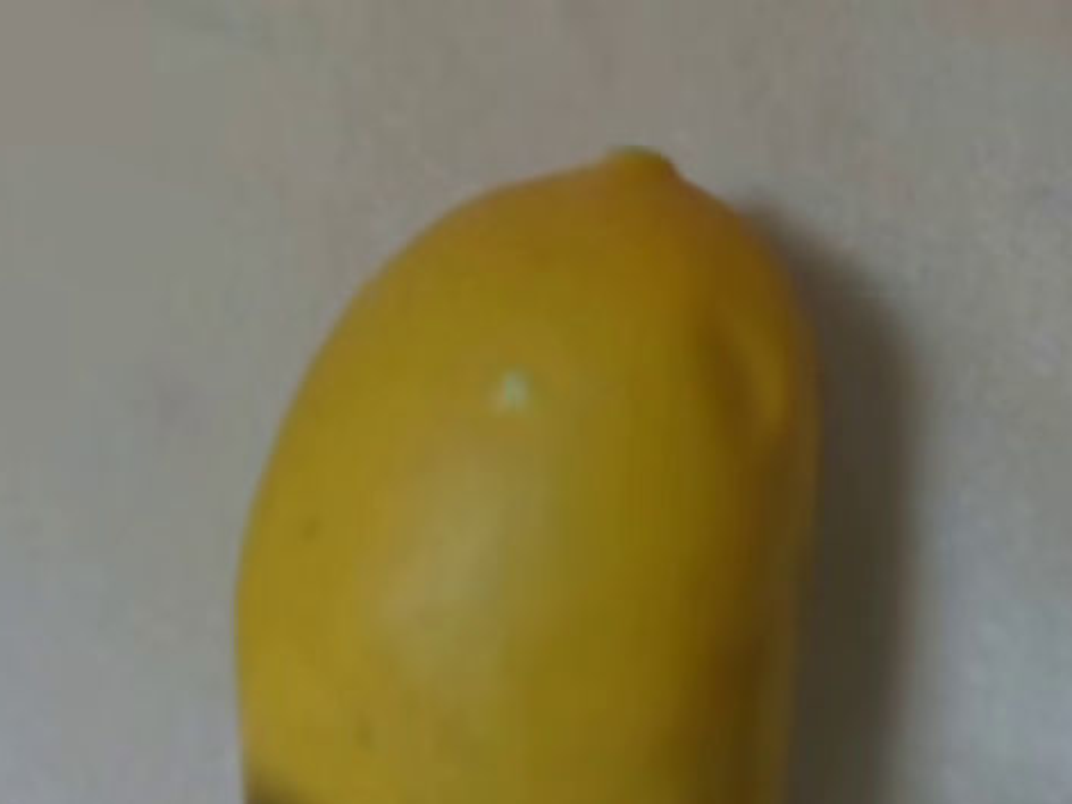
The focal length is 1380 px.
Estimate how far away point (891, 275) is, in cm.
16.8
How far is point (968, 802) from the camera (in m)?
0.176
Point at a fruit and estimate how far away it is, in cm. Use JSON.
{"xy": [532, 521], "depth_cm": 12.5}
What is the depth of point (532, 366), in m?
0.126
